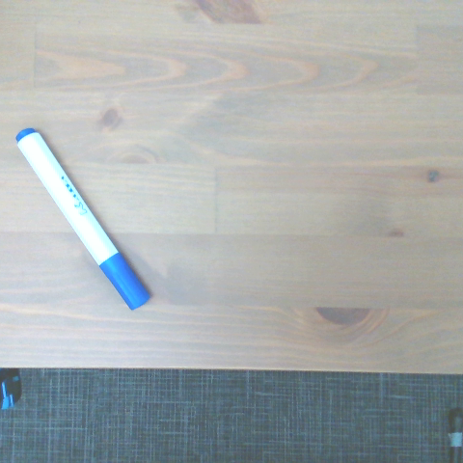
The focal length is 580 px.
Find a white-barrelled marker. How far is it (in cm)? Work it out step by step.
Location: (80, 217)
Opposite edges: (22, 131), (141, 306)
Span in the image = √((141 - 22)² + (306 - 131)²) = 212 px
Real span ≈ 13.2 cm
Depth = focal length · real span / span in the image = 580 · 13.2 / 212 = 36.1 cm
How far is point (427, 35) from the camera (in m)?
0.38
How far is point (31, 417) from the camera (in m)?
1.07
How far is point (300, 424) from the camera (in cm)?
107.4
